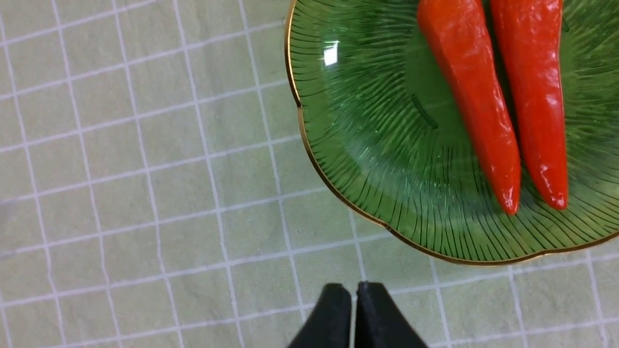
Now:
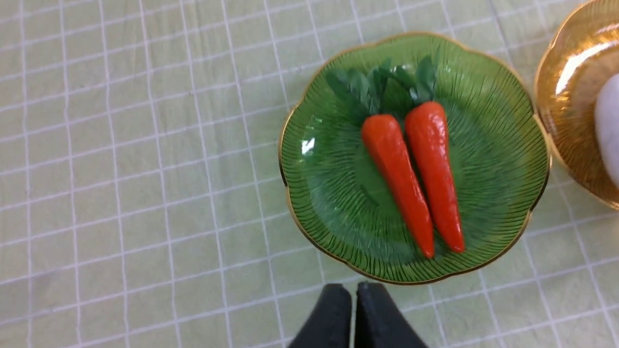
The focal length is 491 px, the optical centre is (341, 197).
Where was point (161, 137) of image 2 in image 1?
[122, 13]
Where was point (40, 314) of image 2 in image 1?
[4, 255]
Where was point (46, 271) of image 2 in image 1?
[2, 202]
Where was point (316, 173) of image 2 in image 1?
[343, 76]
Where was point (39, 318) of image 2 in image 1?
[4, 260]
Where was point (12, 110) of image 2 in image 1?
out of view
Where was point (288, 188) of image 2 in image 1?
[301, 108]
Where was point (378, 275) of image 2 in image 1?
[432, 241]
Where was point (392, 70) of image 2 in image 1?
out of view
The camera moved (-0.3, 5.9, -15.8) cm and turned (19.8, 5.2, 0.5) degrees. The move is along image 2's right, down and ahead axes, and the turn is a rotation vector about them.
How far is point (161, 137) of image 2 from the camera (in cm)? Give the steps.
In image 1: (122, 13)
Lens distortion: small
Without the rotation = (122, 13) rotated by (-19.8, -5.2, -0.5) degrees = (82, 189)
Shift in x = 82 - 161 = -79 px
Pixels from centre = 82 - 341 = -259 px
Depth = (focal length × move right - pixels from centre × move ahead) / shift = (491 × (-0.3) - (-259) × (-15.8)) / (-79) = (-147.3 - 4092.2) / (-79) = -4239.5 / (-79) = 53.7 cm
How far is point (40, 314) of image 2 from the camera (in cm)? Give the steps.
In image 1: (4, 255)
Lens distortion: small
Without the rotation = (4, 255) rotated by (-19.8, -5.2, -0.5) degrees = (-111, 459)
Shift in x = -111 - 40 = -151 px
Pixels from centre = -111 - 341 = -452 px
Depth = (focal length × move right - pixels from centre × move ahead) / shift = (491 × (-0.3) - (-452) × (-15.8)) / (-151) = (-147.3 - 7141.6) / (-151) = -7288.9 / (-151) = 48.3 cm
